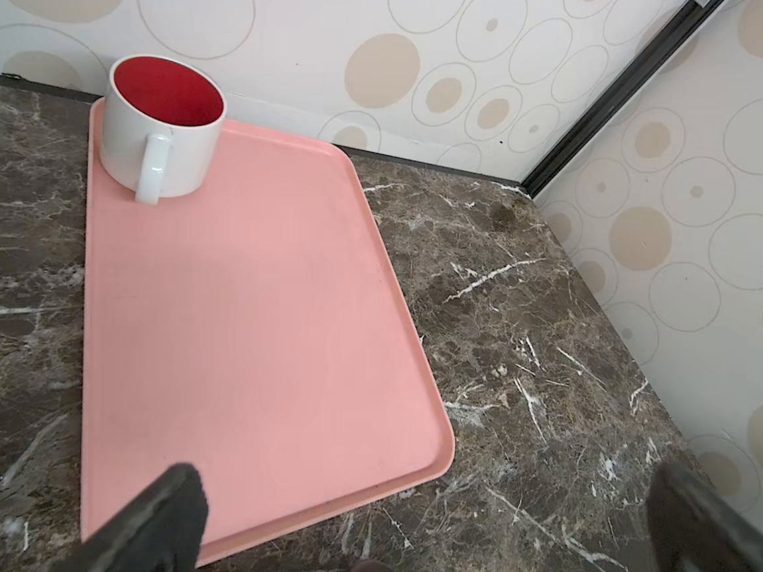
If this photo were printed mirror-reversed across a two-page spread, which page would the rounded loop handle at (157, 143) be on, right or left?
right

Which way should the gripper drift, left or right, to steer clear of the rounded loop handle at (157, 143)?
right

